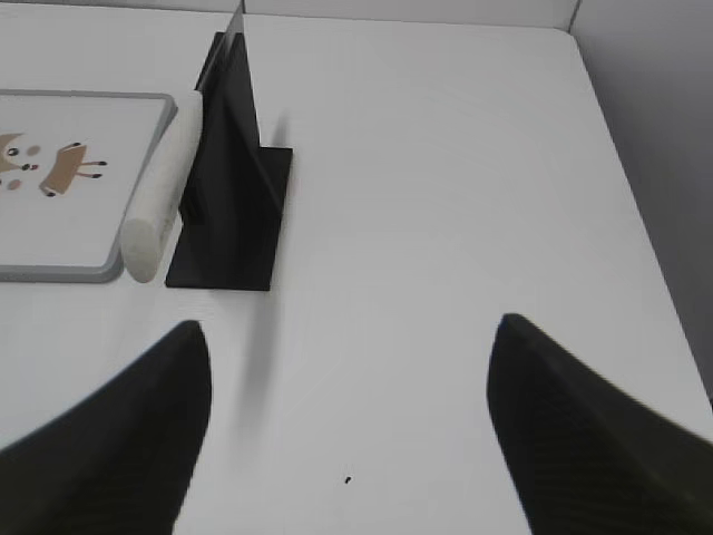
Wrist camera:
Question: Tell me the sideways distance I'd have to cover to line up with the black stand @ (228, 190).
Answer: left: 8.3 cm

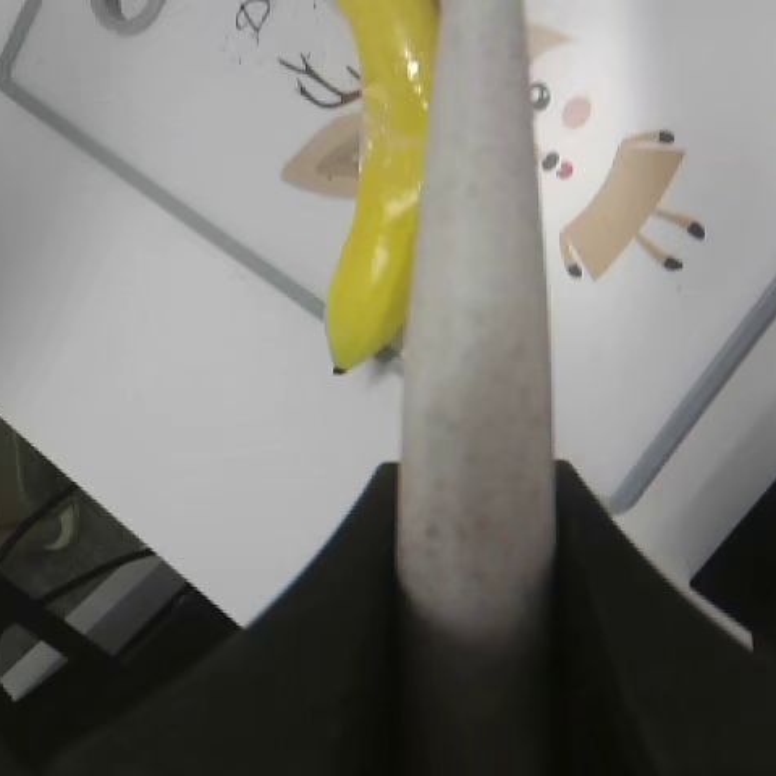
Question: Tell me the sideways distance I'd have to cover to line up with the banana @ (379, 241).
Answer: left: 3.5 cm

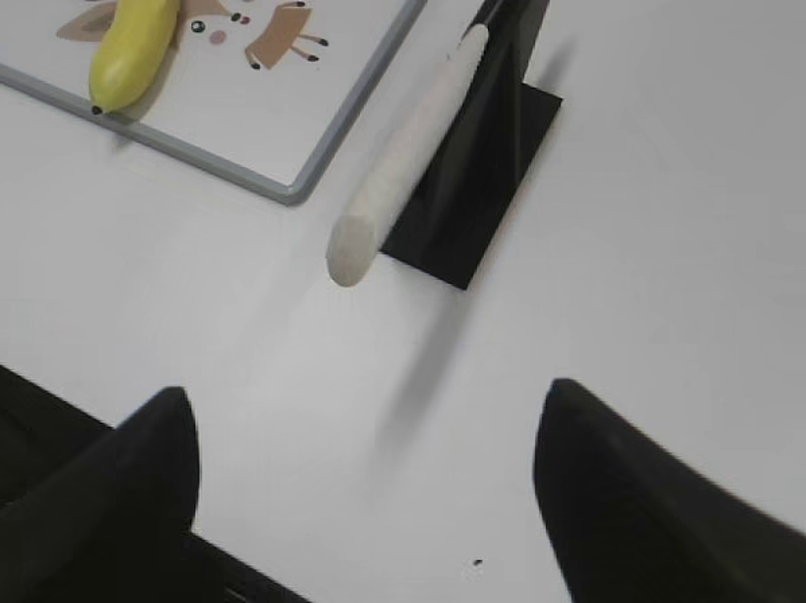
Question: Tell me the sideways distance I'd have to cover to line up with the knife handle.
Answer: right: 1.7 cm

